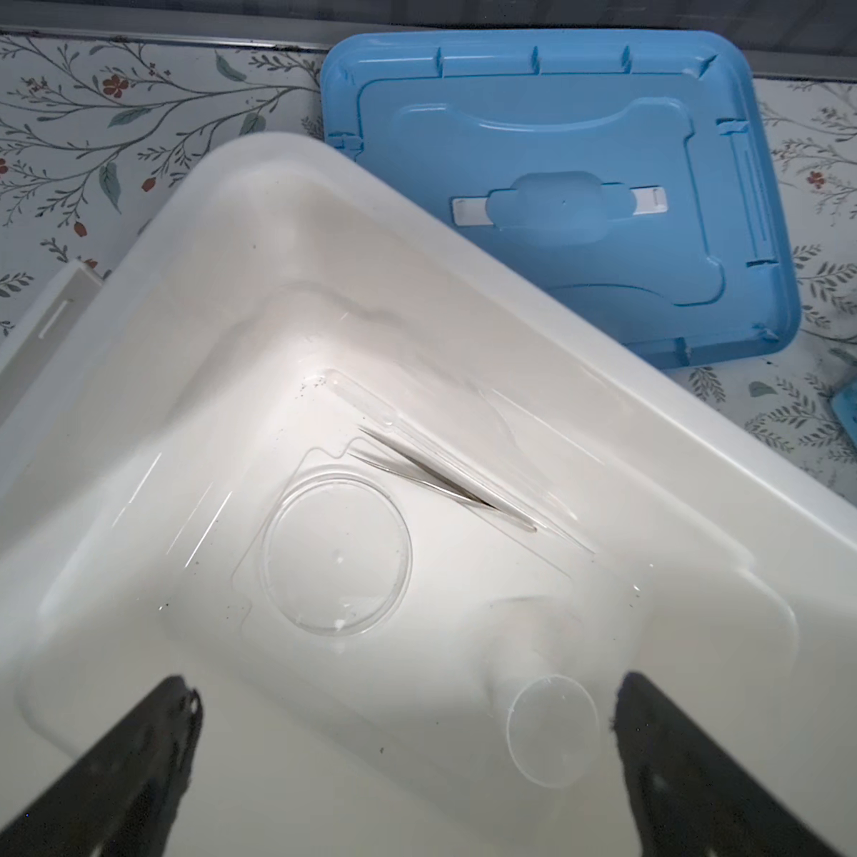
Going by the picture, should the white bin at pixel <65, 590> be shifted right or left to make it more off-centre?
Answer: left
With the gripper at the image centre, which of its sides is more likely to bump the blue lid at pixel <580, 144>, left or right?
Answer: right
